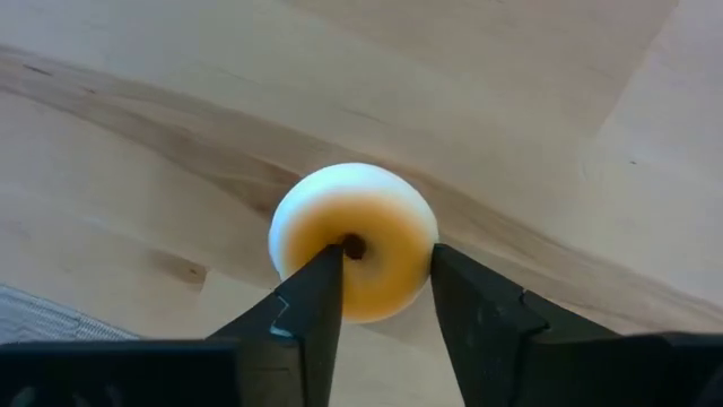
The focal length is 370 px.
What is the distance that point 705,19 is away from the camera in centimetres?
9.9

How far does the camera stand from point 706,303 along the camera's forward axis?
0.410 ft

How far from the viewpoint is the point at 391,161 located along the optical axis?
0.379 feet

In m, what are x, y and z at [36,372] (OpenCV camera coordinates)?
(-0.029, 0.015, 0.033)

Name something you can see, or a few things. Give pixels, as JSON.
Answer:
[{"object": "ring", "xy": [395, 254]}]

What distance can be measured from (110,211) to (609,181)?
0.165 m

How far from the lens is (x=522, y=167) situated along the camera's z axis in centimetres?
11.4

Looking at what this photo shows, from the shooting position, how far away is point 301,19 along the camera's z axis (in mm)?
104

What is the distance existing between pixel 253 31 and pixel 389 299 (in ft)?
0.293

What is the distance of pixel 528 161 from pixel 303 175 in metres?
0.071

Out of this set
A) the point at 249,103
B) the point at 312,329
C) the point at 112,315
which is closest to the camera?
the point at 312,329

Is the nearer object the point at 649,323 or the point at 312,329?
the point at 312,329

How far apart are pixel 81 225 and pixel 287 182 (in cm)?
7.7

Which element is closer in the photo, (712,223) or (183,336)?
(712,223)

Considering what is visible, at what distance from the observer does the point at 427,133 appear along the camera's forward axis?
11.2 centimetres

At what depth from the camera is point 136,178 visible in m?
0.122

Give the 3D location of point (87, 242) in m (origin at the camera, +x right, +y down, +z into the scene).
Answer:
(-0.097, 0.014, 0.130)

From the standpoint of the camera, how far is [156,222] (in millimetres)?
126
